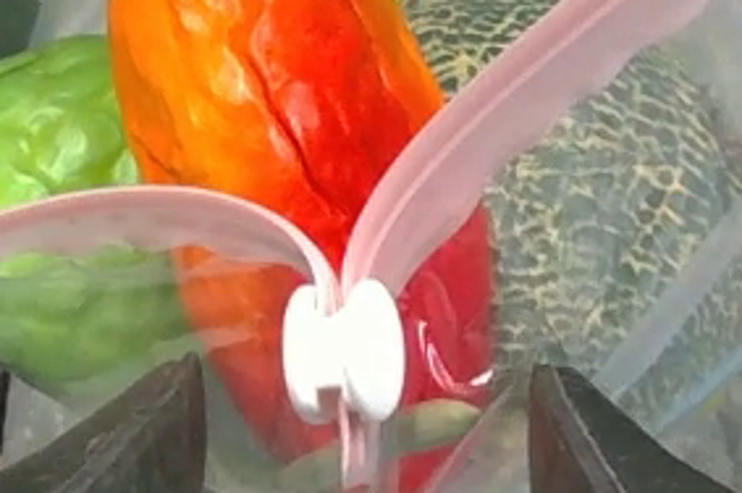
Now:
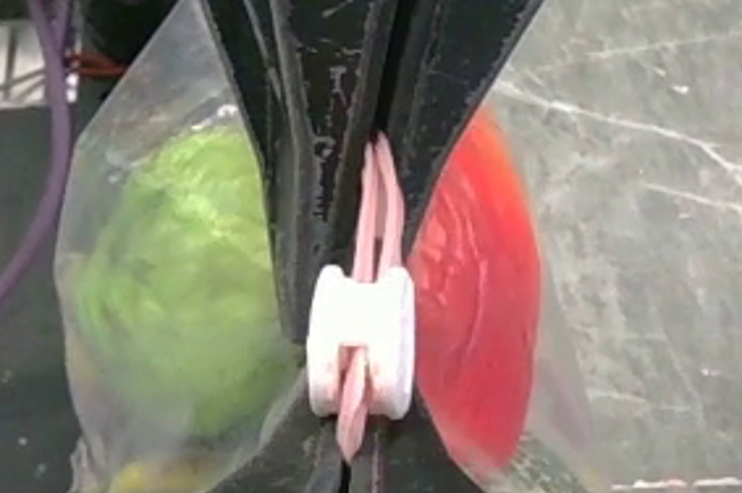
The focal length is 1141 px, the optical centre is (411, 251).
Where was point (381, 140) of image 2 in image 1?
moved
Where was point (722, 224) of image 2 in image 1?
hidden
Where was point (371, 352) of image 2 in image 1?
moved
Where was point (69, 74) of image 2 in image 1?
out of view
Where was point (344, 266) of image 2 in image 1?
moved
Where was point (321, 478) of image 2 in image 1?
on the gripper
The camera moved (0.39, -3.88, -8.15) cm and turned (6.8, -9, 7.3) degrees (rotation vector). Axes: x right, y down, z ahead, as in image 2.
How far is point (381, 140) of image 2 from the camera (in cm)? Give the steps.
Same point in image 1: it moved, so can't triangulate
Depth by eye ≈ 14.9 cm
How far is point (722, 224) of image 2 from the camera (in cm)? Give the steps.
Same point in image 1: hidden, so can't triangulate
Depth by eye ≈ 53.8 cm
